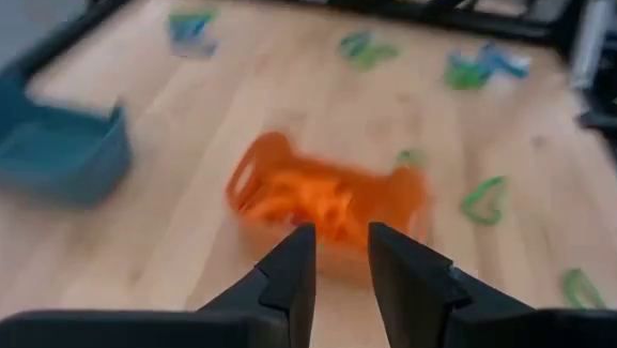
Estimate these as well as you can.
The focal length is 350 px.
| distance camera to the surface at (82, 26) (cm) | 50.6 |
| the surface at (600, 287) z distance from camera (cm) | 30.0 |
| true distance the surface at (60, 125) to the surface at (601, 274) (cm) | 54.9 |
